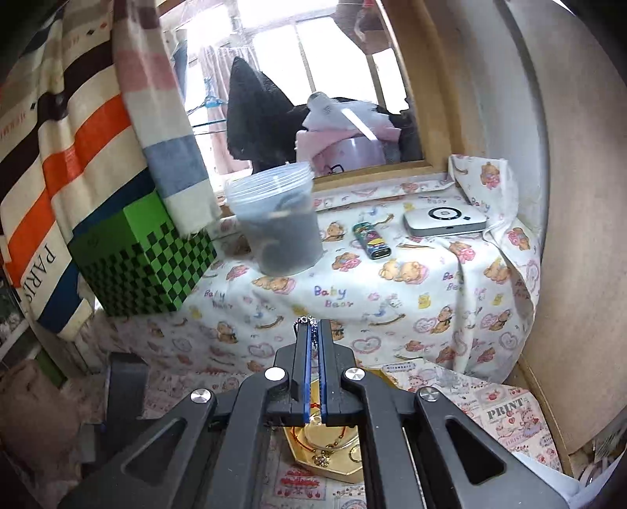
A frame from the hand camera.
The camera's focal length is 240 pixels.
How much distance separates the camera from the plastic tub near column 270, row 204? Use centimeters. The depth is 21.2 centimeters.
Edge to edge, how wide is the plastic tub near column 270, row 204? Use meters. Looks like 0.076 meters.
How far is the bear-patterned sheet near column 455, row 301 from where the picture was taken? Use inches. I'd estimate 9.1 inches.
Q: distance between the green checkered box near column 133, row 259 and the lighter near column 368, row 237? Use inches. ~10.3 inches
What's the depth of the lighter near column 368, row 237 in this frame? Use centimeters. It's 26.0 centimeters away.
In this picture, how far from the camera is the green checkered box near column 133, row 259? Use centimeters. The camera is 20.8 centimeters from the green checkered box near column 133, row 259.
